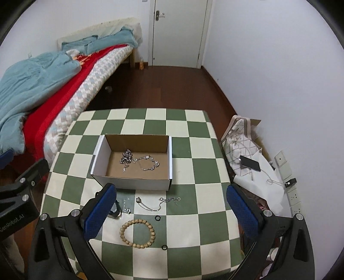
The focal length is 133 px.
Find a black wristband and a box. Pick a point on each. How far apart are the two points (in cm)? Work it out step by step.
Black wristband: pixel (115, 212), depth ≈ 25.3 cm
Box: pixel (131, 183), depth ≈ 27.2 cm
Difference in the image plane ≈ 7.8 cm
Depth difference = 27.2 - 25.3 = 1.9 cm
Distance = √(difference in the image plane² + depth difference²) = √(7.8² + 1.9²) = 8.0 cm
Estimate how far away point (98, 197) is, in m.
0.08
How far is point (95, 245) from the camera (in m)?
0.20
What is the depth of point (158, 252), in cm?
21.8
